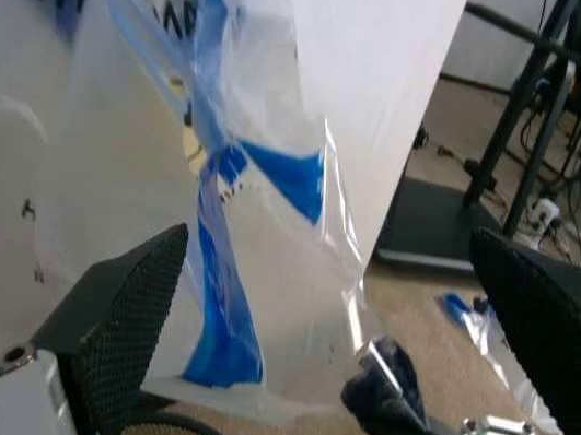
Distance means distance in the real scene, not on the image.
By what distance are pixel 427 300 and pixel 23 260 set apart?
0.967 metres

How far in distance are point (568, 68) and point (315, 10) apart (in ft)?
3.518

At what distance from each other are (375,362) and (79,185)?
26.1 centimetres

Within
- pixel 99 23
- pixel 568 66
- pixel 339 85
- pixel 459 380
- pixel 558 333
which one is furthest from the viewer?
pixel 568 66

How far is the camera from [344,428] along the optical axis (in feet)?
2.210

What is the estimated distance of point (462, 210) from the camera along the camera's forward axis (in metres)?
1.417

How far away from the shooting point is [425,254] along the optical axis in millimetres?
1089

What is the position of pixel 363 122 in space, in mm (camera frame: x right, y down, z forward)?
(117, -113, 568)

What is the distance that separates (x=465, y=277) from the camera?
117.9 cm

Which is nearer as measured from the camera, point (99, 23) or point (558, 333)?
point (558, 333)

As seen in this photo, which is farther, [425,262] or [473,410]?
[425,262]

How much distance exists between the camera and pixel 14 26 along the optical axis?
0.276 m

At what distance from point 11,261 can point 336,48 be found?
40.0 cm

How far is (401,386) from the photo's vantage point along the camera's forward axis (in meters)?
0.201

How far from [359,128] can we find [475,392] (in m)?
0.602

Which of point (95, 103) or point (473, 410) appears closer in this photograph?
point (95, 103)

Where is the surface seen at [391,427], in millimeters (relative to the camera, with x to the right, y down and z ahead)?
(59, 93, 203)

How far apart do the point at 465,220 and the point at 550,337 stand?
1417 mm

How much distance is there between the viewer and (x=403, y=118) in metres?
0.618

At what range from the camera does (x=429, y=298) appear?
1.036 metres

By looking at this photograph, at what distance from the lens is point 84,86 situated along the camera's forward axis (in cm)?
28.8

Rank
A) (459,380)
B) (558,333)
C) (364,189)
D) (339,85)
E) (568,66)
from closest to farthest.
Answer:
(558,333), (339,85), (364,189), (459,380), (568,66)

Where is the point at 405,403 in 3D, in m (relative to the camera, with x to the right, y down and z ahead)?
(0.067, 0.081, 0.200)
